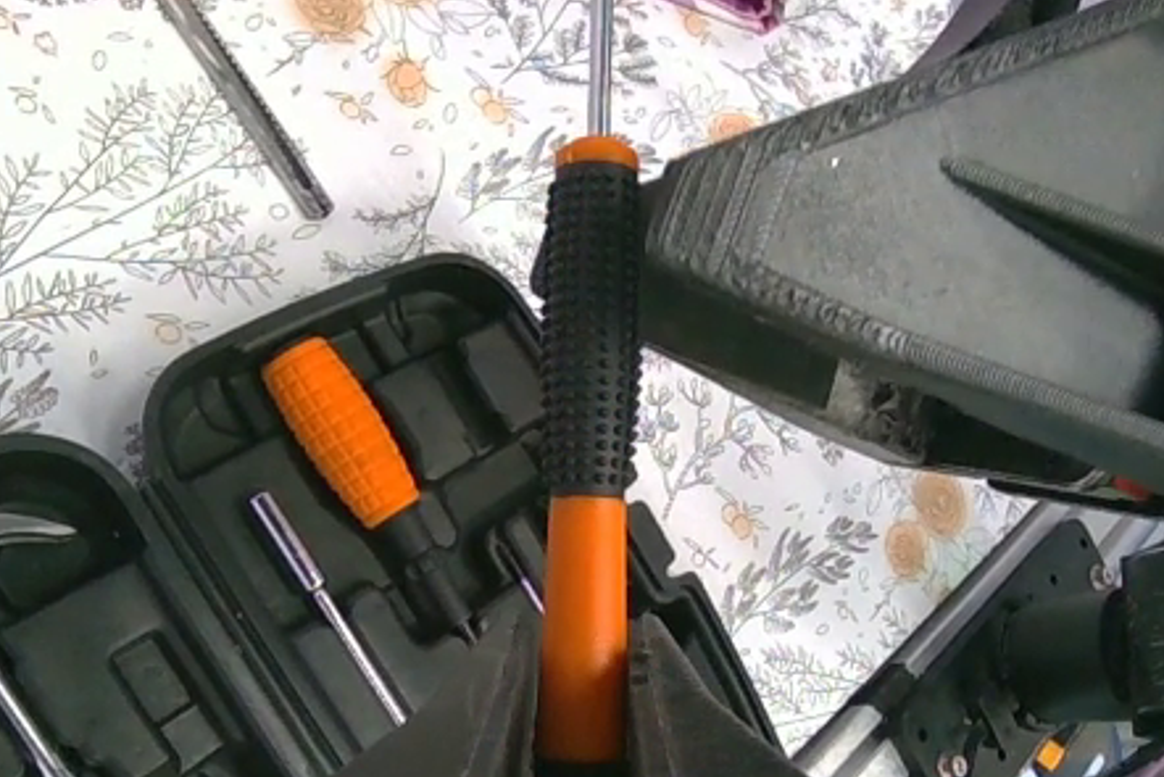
(1) Is the case at column 159, row 641 neither right of the centre nor in the exact middle of the photo?
Solution: Yes.
(2) To slide the case at column 159, row 641 toward the centre of the photo, which side of it should you push on, right or left?
Solution: Left.
